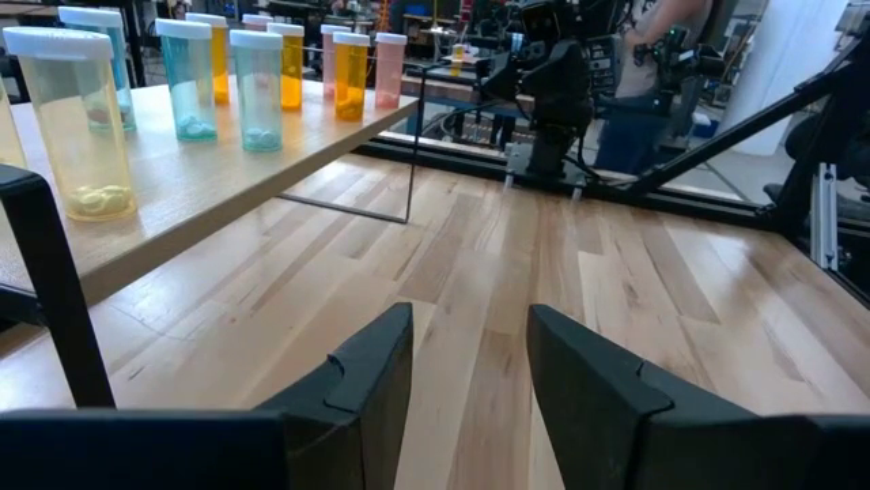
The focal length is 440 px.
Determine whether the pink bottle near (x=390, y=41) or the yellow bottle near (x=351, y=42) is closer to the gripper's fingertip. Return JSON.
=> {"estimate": "yellow bottle"}
